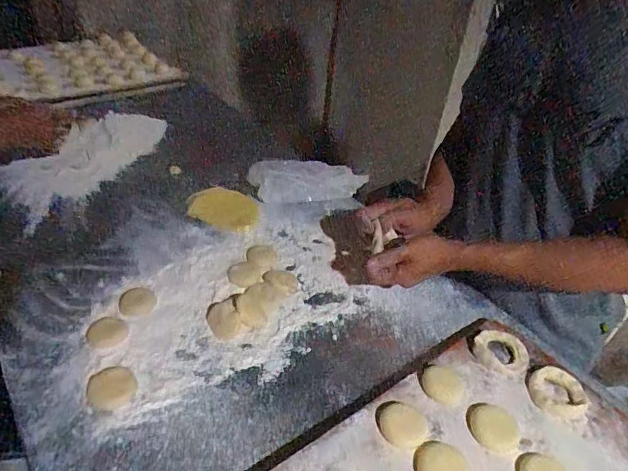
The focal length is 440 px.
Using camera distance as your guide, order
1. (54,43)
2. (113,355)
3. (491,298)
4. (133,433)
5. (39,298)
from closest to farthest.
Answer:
1. (133,433)
2. (113,355)
3. (39,298)
4. (491,298)
5. (54,43)

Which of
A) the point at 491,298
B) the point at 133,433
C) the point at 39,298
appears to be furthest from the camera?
the point at 491,298

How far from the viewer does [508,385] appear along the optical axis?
0.56 m

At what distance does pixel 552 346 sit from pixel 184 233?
637 millimetres

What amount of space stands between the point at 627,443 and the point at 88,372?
2.139 ft

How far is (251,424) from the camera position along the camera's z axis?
50.9cm

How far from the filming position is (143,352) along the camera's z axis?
557mm

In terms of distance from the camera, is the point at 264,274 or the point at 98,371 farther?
the point at 264,274

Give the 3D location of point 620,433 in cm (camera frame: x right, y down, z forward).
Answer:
(37.0, 24.0, 52.8)

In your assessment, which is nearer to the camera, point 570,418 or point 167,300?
point 570,418

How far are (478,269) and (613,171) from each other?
223 millimetres

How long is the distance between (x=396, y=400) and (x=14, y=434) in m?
0.42

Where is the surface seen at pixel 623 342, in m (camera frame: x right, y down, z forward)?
(1.116, 0.386, 1.575)

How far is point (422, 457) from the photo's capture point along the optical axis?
18.44 inches

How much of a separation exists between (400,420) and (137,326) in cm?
35.9

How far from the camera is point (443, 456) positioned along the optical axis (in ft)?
1.56

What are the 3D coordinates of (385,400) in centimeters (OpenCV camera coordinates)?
(8.6, 19.8, 52.4)

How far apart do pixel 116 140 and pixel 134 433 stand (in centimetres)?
63.5

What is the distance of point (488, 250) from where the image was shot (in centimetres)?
67.1

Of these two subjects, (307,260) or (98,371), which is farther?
(307,260)

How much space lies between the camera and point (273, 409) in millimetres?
529

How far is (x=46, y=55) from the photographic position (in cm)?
111.3

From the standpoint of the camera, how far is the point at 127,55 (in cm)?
105.0
